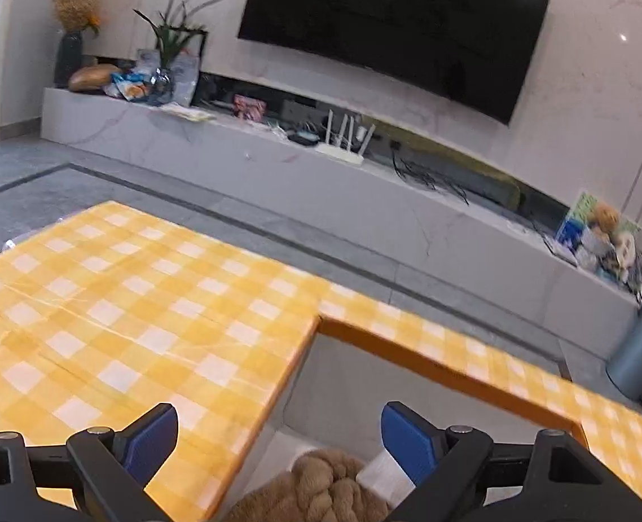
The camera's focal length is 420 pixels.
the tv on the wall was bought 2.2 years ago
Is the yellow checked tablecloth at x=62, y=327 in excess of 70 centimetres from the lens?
No
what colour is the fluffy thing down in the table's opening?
the fluffy thing is brown.
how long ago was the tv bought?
2.2 years ago
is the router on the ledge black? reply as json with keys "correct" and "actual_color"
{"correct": false, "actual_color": "white"}
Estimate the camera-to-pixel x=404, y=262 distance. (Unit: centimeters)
Approximately 169.4 centimetres
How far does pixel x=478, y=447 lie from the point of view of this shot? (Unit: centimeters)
Approximately 8.5 centimetres
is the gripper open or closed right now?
the gripper is open.
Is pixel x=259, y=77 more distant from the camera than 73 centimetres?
Yes
